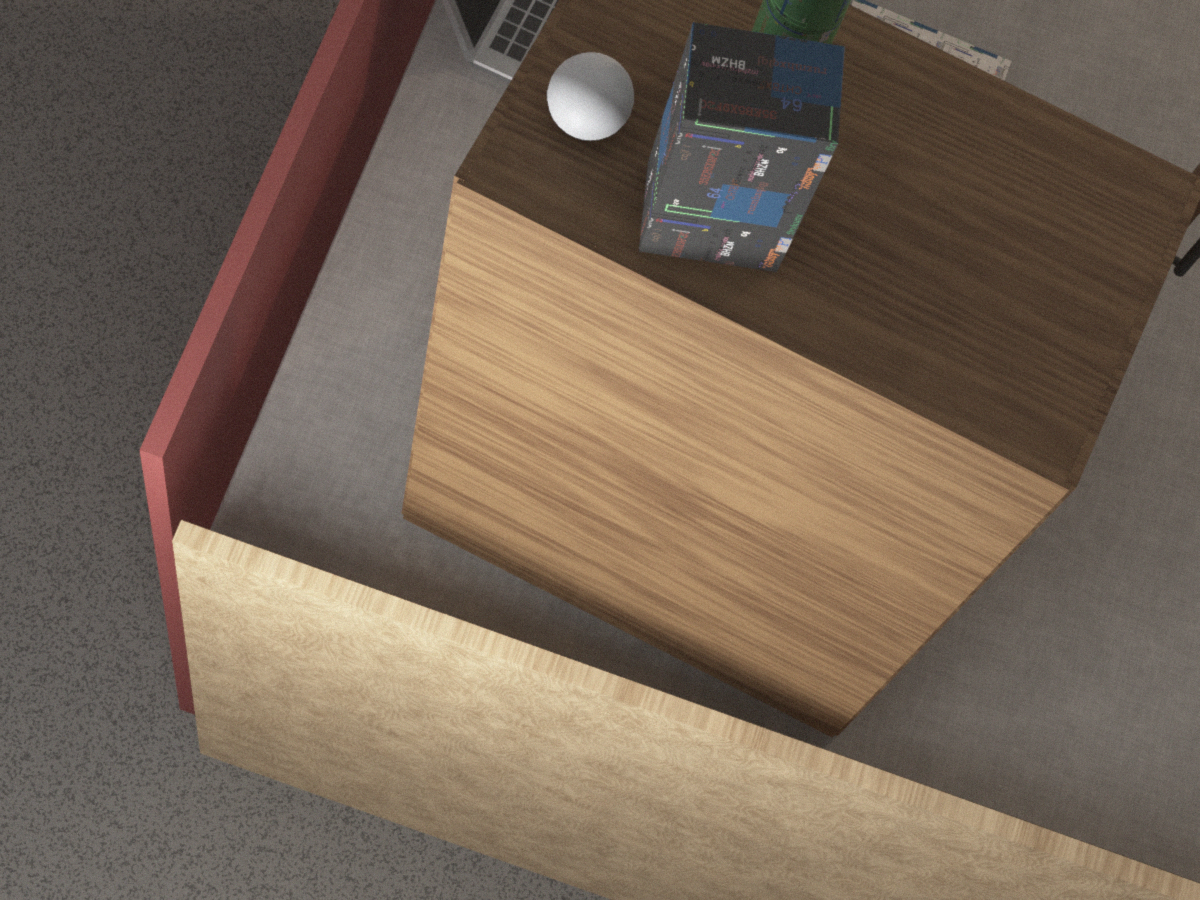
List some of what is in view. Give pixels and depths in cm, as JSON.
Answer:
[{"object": "ball", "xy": [590, 96], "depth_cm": 143.1}]

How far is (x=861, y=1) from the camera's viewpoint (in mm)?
2324

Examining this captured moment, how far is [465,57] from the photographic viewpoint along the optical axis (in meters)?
2.23

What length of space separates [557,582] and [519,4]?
624mm

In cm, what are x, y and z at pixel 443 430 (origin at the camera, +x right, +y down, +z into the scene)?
(-12.9, -1.6, 183.2)

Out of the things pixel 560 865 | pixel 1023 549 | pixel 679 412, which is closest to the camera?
pixel 679 412

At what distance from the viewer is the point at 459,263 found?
1.55m

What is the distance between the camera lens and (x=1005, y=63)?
2320 millimetres

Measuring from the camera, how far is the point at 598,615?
2046mm

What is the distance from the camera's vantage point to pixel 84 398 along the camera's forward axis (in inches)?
109.30

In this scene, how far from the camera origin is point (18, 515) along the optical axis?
2.71 m

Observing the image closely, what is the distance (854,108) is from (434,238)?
736mm

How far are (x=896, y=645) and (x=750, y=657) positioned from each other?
205 mm

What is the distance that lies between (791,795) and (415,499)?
0.43 metres

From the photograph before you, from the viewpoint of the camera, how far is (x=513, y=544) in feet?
6.52

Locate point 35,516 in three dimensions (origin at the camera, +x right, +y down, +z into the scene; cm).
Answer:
(-68.7, 8.1, 271.3)

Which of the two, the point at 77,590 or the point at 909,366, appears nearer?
the point at 909,366

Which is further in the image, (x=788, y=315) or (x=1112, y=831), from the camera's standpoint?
(x=1112, y=831)
